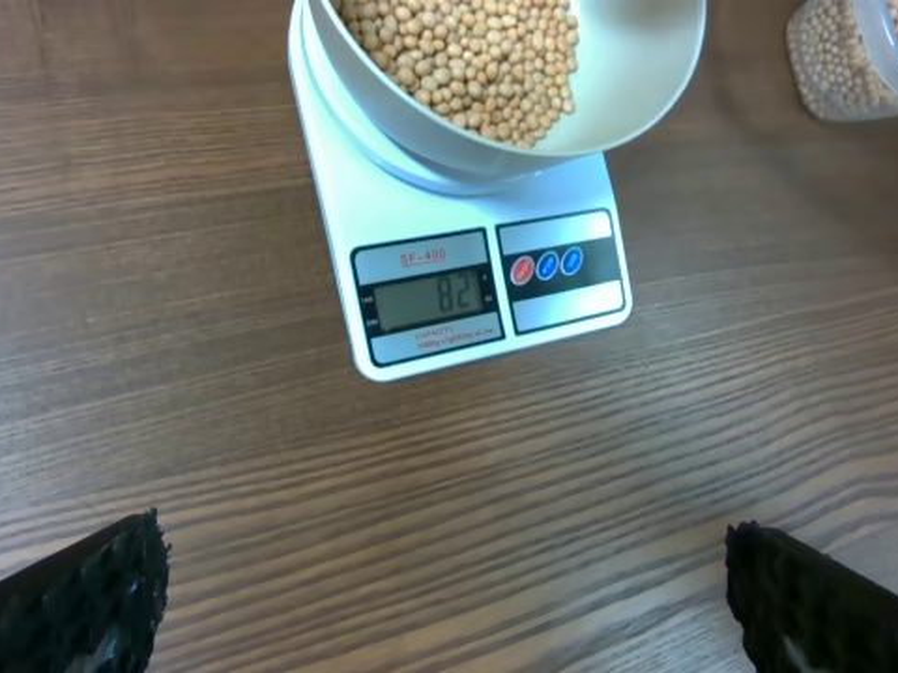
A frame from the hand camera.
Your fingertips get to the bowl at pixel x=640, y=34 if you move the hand 8.1 cm right, 7.5 cm up and 24.0 cm forward.
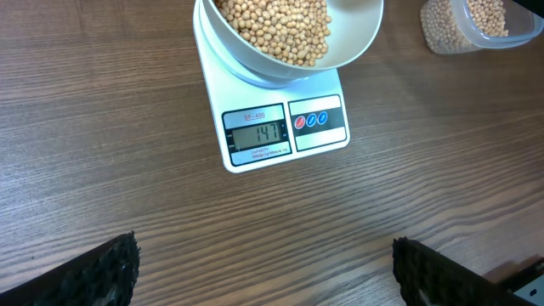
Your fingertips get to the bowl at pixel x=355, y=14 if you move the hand 8.3 cm right, 7.7 cm up and 23.9 cm forward.
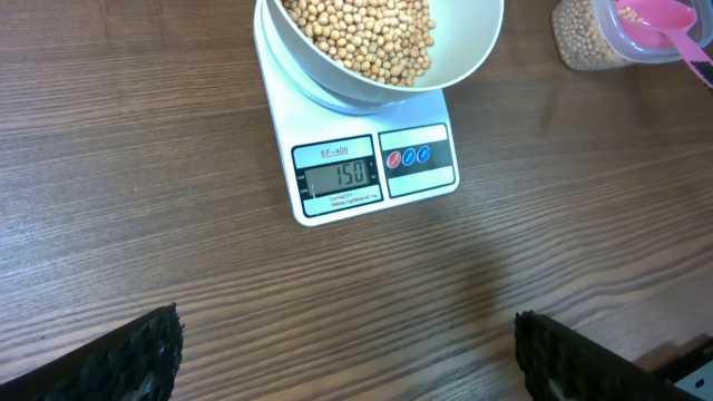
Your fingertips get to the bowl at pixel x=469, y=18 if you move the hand 8.4 cm right, 7.7 cm up and 23.4 cm forward.
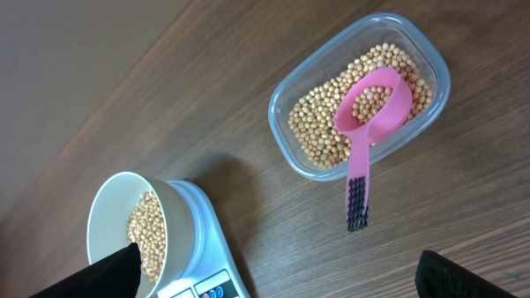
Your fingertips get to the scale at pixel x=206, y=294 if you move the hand 10.1 cm left, 26.1 cm down and 20.6 cm forward.
